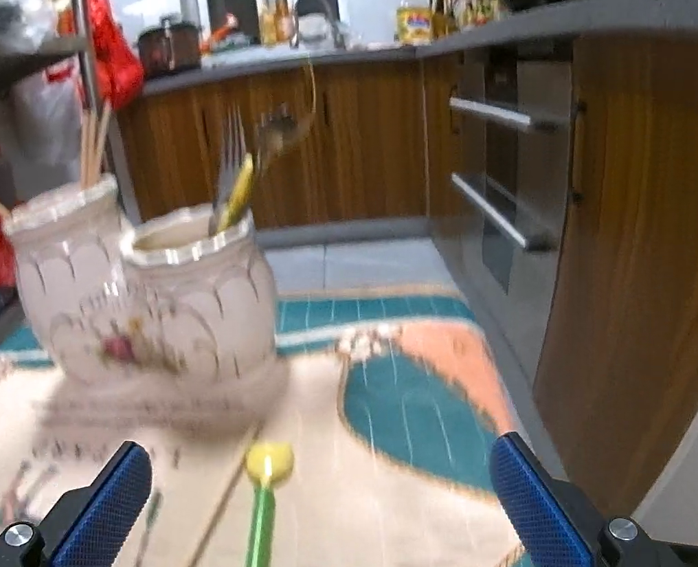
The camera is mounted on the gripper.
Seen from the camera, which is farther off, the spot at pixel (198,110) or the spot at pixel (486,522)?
spot at pixel (198,110)
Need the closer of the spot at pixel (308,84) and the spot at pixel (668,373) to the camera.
spot at pixel (668,373)
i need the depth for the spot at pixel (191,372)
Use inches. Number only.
9.1
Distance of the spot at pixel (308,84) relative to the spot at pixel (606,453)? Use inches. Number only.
57.8
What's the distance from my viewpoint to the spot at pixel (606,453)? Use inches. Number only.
19.0
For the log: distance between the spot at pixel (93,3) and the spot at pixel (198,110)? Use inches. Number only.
24.5
